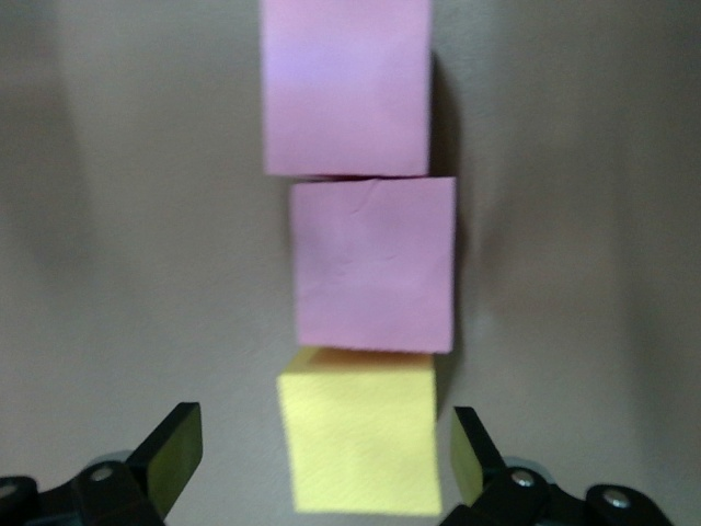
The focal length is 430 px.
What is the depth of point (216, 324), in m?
0.23
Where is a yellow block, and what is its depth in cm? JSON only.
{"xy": [358, 408], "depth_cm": 16.3}
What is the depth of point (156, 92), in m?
0.21
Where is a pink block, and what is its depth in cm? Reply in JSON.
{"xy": [346, 63], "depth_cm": 14.7}
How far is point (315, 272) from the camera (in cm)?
16.2
